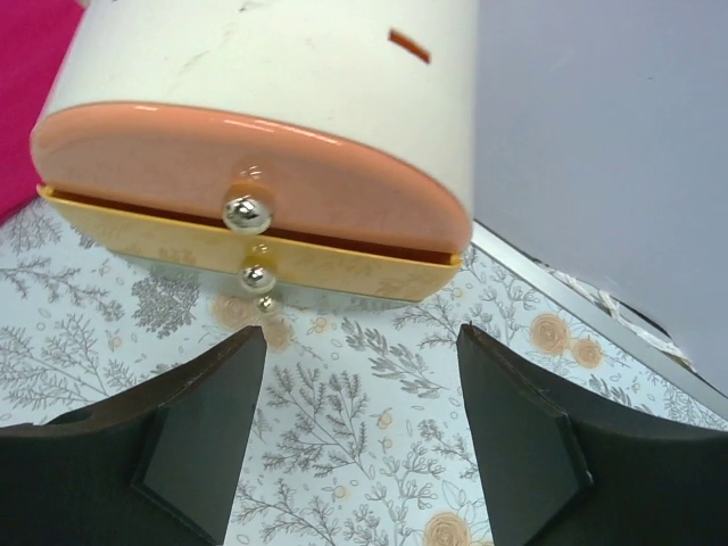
| sensor-to-spot at pixel (501, 185) distance | 16.0 in. |
| depth at the spot at pixel (524, 387) | 3.6 in. |
| the spot at pixel (330, 330) distance from the spot at pixel (353, 21) | 10.5 in. |
| d(the spot at pixel (142, 479), the spot at pixel (334, 491)) | 13.0 in. |
| the spot at pixel (524, 387) / the spot at pixel (501, 185) distance | 13.5 in. |
| nearest to cam (the spot at pixel (72, 182)|the spot at pixel (334, 491)) | The spot at pixel (72, 182). |
| distance from camera to the spot at pixel (330, 330) | 15.6 in. |
| depth to the spot at pixel (353, 21) | 7.1 in. |
